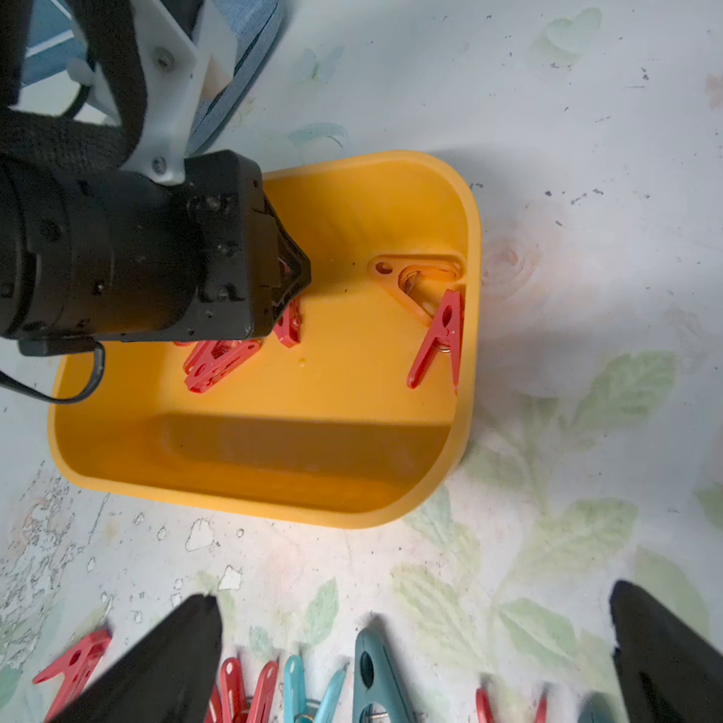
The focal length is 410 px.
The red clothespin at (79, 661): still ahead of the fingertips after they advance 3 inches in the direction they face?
Yes.
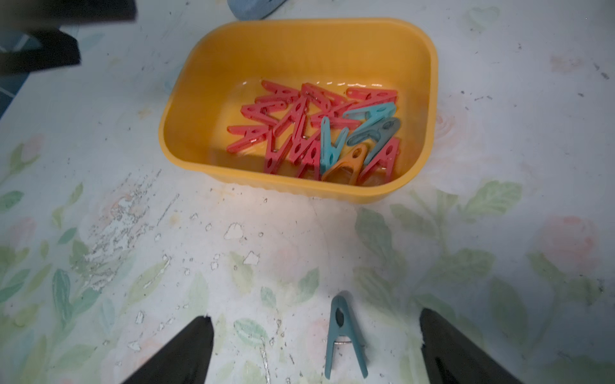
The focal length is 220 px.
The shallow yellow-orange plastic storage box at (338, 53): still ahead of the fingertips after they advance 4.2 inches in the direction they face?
Yes.
